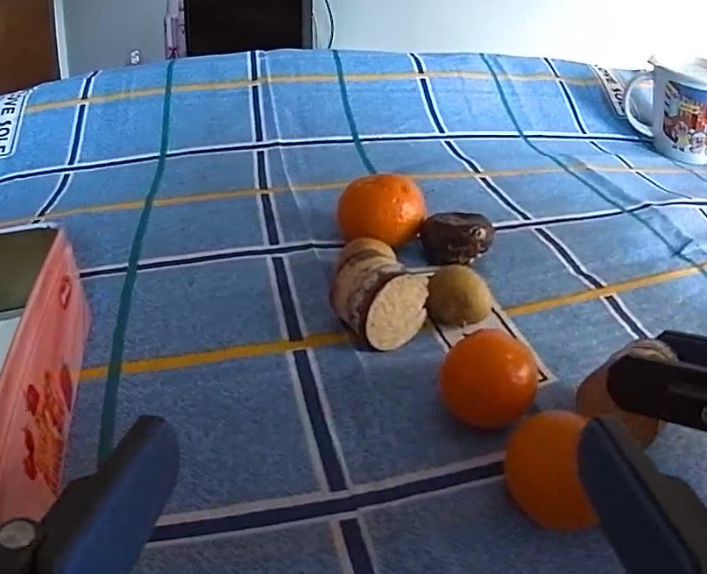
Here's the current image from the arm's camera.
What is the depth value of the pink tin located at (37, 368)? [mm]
154 millimeters.
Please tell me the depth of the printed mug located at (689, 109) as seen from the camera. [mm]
415 millimeters.
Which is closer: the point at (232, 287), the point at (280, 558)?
The point at (280, 558).
